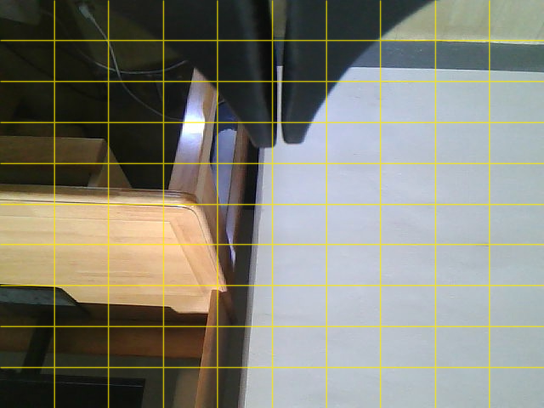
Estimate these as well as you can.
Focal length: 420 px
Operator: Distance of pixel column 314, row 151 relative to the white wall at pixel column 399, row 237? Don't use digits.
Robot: Twenty-seven centimetres
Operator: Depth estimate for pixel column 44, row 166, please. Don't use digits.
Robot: Fifty-eight centimetres
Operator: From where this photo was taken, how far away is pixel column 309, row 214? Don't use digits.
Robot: Eighty-seven centimetres
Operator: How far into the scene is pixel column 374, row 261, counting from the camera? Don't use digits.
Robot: Eighty-one centimetres
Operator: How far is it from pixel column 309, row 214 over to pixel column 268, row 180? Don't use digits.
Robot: Twelve centimetres
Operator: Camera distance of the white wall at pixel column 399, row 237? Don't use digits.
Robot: Eighty-four centimetres
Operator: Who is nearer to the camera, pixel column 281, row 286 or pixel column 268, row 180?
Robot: Pixel column 281, row 286
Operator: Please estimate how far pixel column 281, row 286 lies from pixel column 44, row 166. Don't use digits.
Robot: Forty-three centimetres
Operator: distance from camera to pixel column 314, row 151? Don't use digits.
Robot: Ninety-five centimetres
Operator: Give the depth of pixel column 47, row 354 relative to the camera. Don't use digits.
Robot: Ninety-nine centimetres
